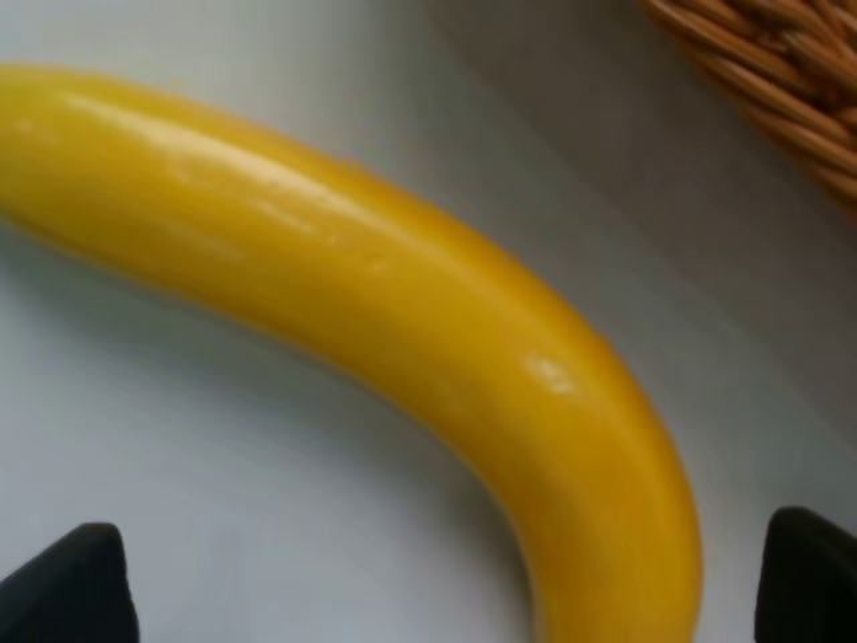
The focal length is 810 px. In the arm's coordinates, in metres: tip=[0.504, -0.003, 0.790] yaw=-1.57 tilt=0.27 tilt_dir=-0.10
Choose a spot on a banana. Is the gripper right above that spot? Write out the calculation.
Banana: pixel (402, 307)
Where the gripper would land: (427, 433)
Error right in the image ~ -0.006 m
Error up in the image ~ 0.027 m
Image right, in the arm's axes = (cos(yaw), sin(yaw)) = (cos(-1.57), sin(-1.57)) = (0.001, -1.000)
Image up, in the arm's axes = (-sin(yaw), cos(yaw)) = (1.000, 0.001)
Move = error right * image right + error up * image up = -0.006 * (0.001, -1.000) + 0.027 * (1.000, 0.001) = (0.027, 0.006) m
New position = tip + move = (0.504, -0.003) + (0.027, 0.006) = (0.531, 0.003) m
Length of the move = sqrt(0.027**2 + 0.006**2) = 0.028 m
Lined up (within 0.02 m)? 0.028 >= 0.02, so no
